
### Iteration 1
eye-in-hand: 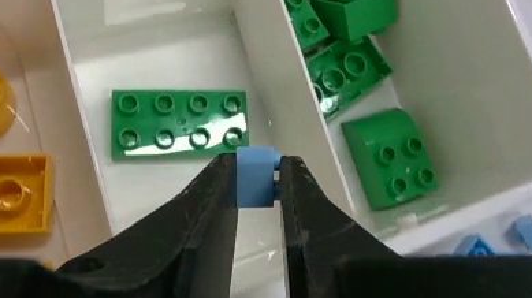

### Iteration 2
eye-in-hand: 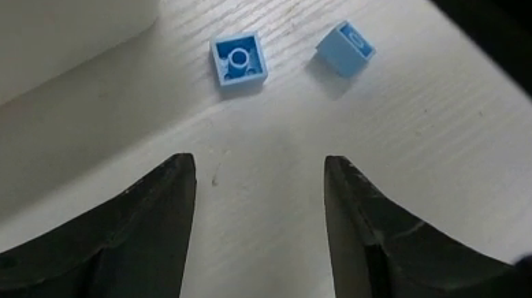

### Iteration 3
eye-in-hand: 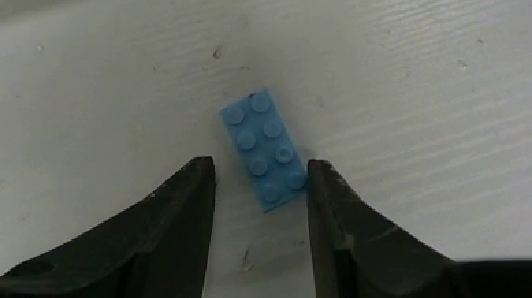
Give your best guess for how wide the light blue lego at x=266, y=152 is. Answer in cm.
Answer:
about 1.6 centimeters
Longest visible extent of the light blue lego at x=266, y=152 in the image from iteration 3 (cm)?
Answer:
about 3.3 centimeters
